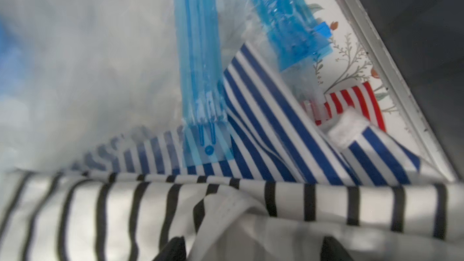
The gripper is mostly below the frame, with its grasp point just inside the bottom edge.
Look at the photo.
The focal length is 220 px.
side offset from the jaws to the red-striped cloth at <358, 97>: 8.2 cm right
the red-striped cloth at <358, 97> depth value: 17.8 cm
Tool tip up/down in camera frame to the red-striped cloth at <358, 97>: up
